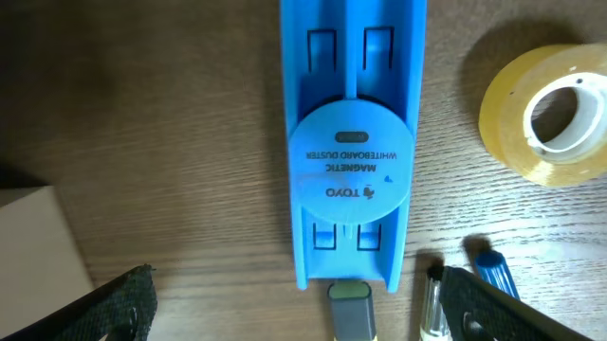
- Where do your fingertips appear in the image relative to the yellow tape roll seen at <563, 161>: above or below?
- below
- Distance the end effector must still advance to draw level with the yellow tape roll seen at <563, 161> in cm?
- about 4.7 cm
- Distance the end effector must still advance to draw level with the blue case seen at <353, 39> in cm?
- about 5.3 cm
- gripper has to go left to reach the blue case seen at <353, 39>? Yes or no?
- no
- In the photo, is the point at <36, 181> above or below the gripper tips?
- above
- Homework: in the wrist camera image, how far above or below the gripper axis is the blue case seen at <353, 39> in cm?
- up: 6.8 cm
